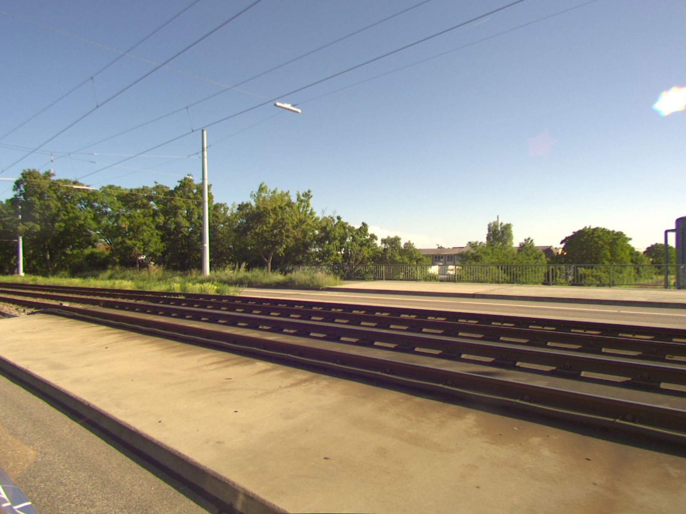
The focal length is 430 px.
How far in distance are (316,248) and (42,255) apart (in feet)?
127

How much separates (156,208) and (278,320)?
36.3 meters

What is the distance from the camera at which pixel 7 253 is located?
215 feet

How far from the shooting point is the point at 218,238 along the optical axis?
43.0 meters

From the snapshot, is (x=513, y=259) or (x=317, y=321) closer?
(x=317, y=321)

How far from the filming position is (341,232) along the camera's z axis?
35372mm

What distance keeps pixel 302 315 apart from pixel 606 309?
935cm

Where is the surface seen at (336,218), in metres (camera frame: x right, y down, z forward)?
(-0.54, -3.25, 36.88)

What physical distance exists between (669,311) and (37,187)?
5960 cm

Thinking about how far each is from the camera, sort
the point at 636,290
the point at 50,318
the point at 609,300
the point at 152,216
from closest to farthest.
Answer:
the point at 50,318, the point at 609,300, the point at 636,290, the point at 152,216

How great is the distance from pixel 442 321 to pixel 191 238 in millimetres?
37405

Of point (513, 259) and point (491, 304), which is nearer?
point (491, 304)

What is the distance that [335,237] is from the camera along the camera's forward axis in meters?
32.3

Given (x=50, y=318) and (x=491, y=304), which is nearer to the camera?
(x=50, y=318)

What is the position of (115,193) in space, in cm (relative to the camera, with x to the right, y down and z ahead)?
(-2868, -775, 5287)

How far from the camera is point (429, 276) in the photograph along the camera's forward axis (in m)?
28.8

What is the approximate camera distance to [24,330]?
893 cm

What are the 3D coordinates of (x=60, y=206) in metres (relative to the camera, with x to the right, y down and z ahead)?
(-34.44, -5.96, 50.77)

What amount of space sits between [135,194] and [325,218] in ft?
74.3

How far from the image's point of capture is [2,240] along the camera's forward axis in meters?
65.0

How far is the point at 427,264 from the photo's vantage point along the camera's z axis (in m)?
29.5

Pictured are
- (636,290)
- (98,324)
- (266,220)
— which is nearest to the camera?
(98,324)

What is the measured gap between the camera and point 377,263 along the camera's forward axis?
3040 centimetres
